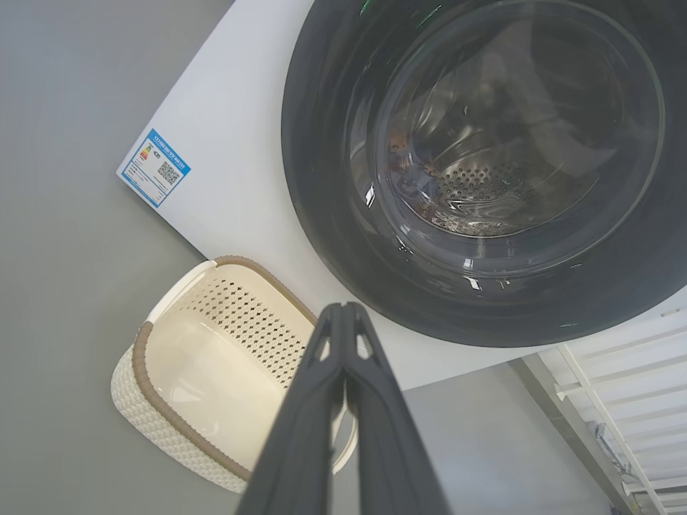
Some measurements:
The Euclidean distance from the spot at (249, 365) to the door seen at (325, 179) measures 33 cm.
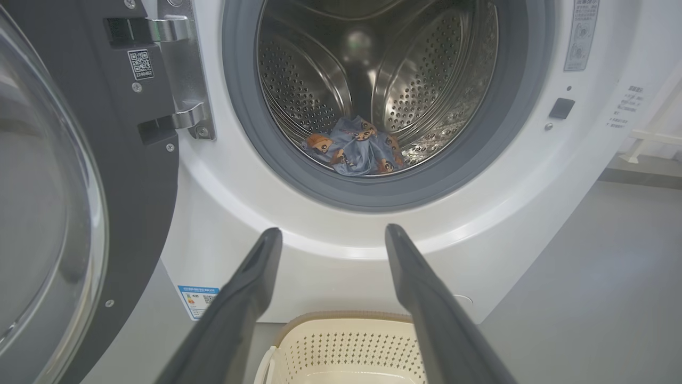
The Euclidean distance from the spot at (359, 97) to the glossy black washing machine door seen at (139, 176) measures 48 cm.
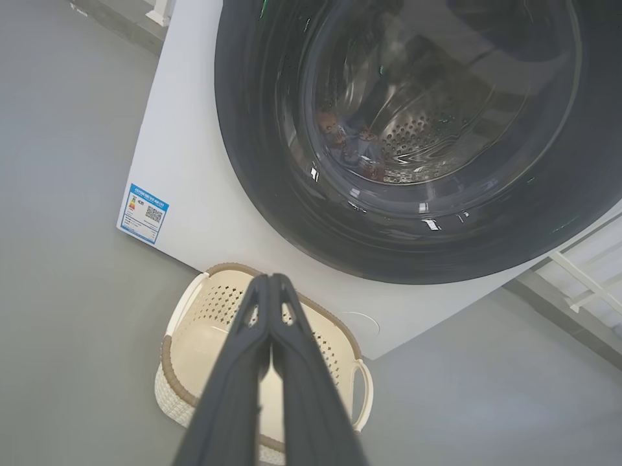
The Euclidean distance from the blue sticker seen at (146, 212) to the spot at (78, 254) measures 13 cm.
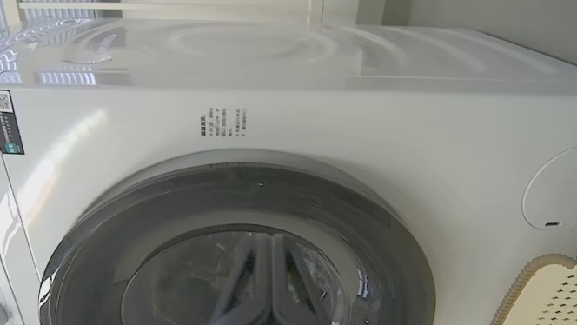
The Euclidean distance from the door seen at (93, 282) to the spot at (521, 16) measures 72 cm.
